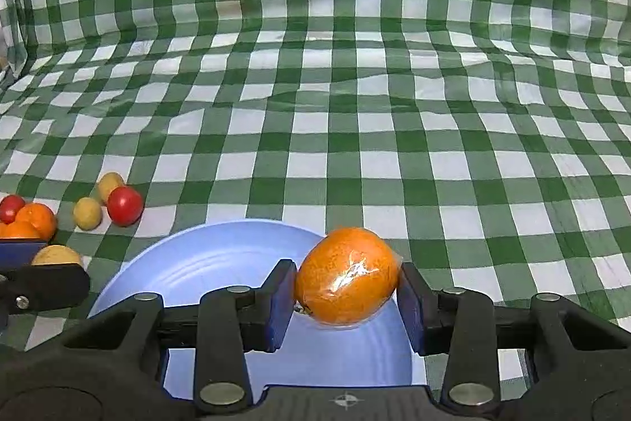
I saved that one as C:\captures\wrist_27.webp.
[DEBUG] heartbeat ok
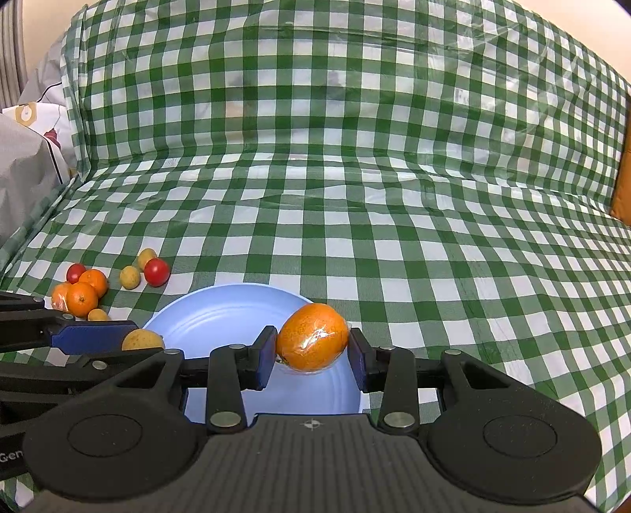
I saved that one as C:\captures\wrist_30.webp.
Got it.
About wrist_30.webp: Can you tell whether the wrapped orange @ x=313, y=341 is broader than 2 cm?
yes

